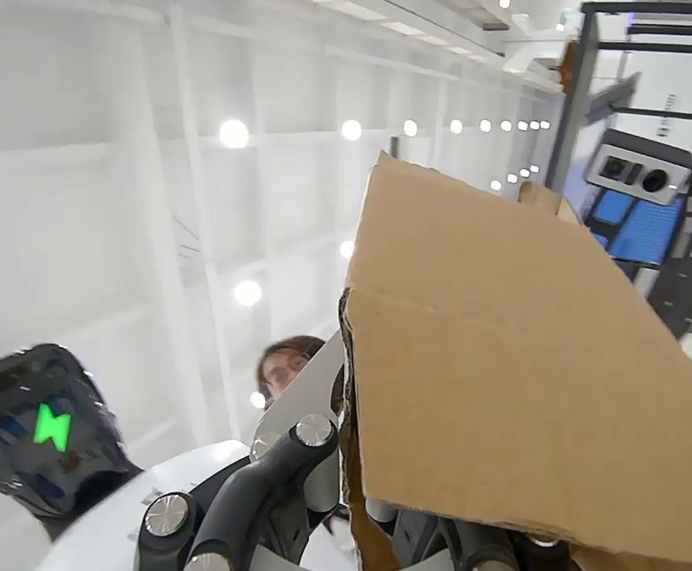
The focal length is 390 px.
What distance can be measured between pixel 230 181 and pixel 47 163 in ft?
4.360

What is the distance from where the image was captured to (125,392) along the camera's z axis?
3.401m

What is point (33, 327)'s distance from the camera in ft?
9.816

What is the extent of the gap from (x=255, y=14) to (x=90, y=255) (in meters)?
2.429

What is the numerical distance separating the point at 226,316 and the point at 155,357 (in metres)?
0.707

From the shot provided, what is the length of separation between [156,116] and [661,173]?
11.970 ft

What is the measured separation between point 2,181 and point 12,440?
3.154m

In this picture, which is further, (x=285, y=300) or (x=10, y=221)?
(x=285, y=300)

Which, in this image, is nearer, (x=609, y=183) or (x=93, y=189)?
(x=609, y=183)

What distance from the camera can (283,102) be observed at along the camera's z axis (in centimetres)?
387.5

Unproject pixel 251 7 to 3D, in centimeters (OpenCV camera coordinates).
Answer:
(-81.4, -234.4, 346.6)

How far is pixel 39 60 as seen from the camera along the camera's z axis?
2.791 m

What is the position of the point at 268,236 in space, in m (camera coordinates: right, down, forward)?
(-0.800, -0.480, 4.063)

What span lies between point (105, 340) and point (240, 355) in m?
1.201

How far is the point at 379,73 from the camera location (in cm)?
455.9

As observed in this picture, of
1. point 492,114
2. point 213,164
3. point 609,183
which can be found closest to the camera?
point 609,183

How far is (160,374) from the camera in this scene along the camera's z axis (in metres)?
3.580

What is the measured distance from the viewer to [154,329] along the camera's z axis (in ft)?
11.447

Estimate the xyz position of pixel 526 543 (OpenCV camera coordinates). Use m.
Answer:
(0.030, 0.044, 0.061)

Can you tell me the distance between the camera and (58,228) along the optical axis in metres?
3.013

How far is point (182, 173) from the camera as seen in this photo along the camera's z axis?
344.2 centimetres

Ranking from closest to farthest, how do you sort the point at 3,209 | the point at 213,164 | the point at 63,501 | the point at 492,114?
1. the point at 63,501
2. the point at 3,209
3. the point at 213,164
4. the point at 492,114

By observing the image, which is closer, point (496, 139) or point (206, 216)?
point (206, 216)
